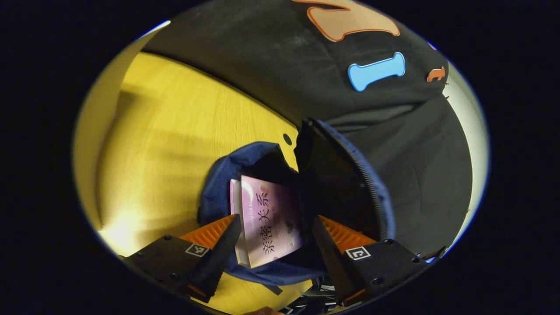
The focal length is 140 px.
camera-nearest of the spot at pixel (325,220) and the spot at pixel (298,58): The spot at pixel (325,220).
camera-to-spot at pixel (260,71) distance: 309 mm.
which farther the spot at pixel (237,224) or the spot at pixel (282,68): The spot at pixel (282,68).
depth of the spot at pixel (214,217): 161 mm.
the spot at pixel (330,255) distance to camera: 77 mm.
